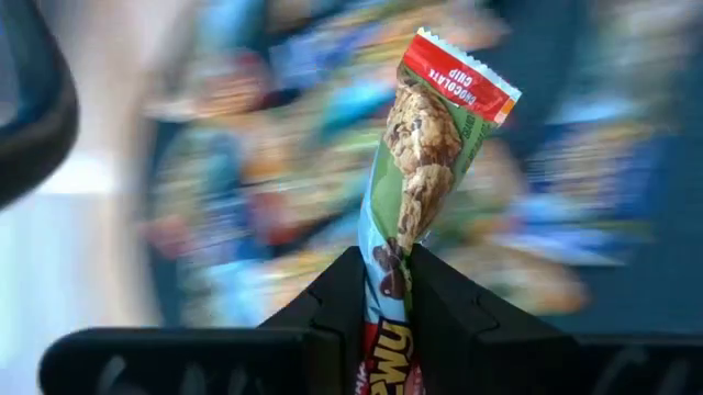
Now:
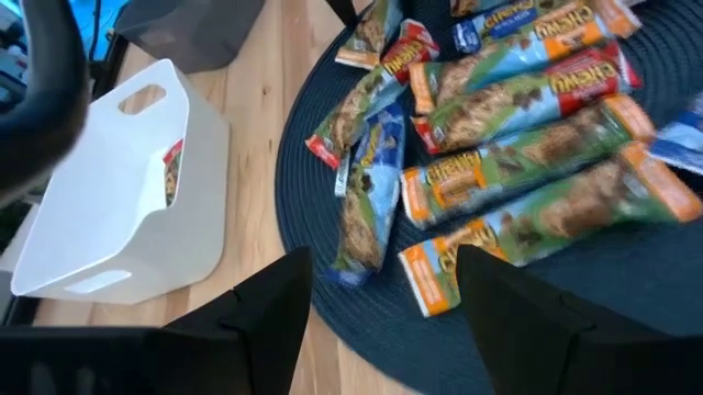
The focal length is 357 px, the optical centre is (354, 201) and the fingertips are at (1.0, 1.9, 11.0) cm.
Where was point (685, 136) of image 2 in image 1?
[543, 209]
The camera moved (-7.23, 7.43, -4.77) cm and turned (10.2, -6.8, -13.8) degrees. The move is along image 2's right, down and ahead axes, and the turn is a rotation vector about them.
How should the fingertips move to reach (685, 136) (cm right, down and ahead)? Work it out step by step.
Same point in image 1: (543, 209)
Lens distortion: small
With the camera's turn undone = (543, 209) rotated by (-10.2, 6.8, 13.8) degrees = (592, 332)
Shift in y = 332 - 136 = 196 px
Pixels from centre = 332 - 201 = 131 px
Depth = (focal length * move down - pixels from centre * move ahead) / shift = (357 * 7.43 - 131 * (-4.77)) / 196 = (2652.51 - (-624.87)) / 196 = 3277.38 / 196 = 16.7 cm
Right of the camera ~ 15.8 cm
Down from the camera ~ -3.1 cm
From the fingertips = (right, down, depth) - fingertips = (15.8, -3.1, 16.7) - (1.0, 1.9, 11.0) = (14.8, -5.0, 5.7) cm
Is that point where the fingertips would close? no
